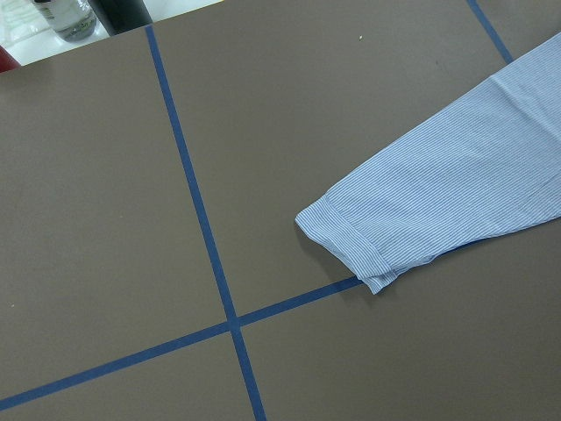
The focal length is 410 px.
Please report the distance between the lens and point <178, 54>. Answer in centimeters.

Approximately 52.0 cm

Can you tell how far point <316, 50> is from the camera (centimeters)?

Approximately 50.9 cm

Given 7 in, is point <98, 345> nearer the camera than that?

No

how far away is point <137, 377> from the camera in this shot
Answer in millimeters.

Approximately 405 mm

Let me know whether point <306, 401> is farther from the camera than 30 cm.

Yes

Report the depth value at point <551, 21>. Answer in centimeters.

Approximately 50.1 cm

